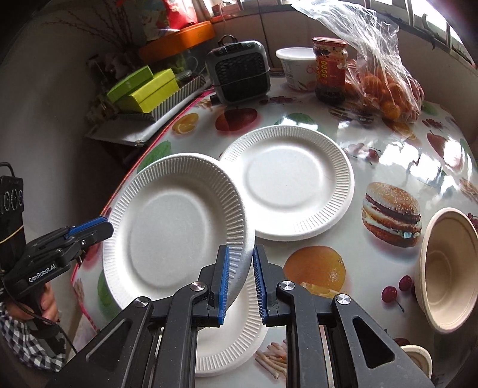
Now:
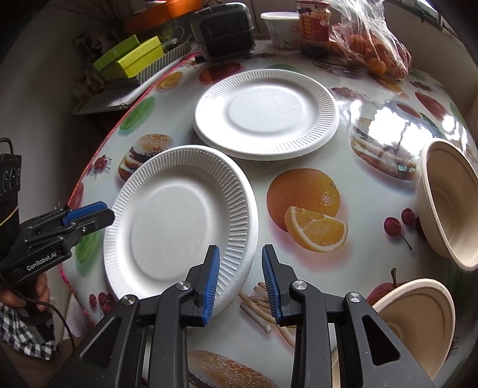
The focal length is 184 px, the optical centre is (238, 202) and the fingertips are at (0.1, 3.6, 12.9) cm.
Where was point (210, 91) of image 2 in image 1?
[229, 151]
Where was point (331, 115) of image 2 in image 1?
[347, 186]
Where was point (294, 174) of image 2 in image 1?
[307, 251]
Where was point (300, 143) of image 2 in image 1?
[316, 221]
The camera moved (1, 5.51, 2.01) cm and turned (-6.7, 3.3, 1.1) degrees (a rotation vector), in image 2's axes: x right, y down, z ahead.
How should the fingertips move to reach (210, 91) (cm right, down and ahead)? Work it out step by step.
In image 1: (229, 151)
Lens distortion: too large to triangulate
Depth by eye ~ 22.1 cm
Right of the camera ~ -3.9 cm
Down from the camera ~ -15.6 cm
From the fingertips = (right, down, depth) - fingertips = (-3.9, -15.6, 22.1) - (0.1, 3.6, 12.9) = (-4.0, -19.2, 9.2) cm
Between the fingers? no
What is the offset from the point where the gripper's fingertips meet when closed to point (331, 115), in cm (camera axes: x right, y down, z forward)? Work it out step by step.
In image 1: (347, 186)
Lens distortion: too large to triangulate
Depth by eye ~ 17.1 cm
Right of the camera ~ 10.5 cm
Down from the camera ~ -9.9 cm
From the fingertips = (right, down, depth) - fingertips = (10.5, -9.9, 17.1) - (0.1, 3.6, 12.9) = (10.4, -13.5, 4.2) cm
Between the fingers? no
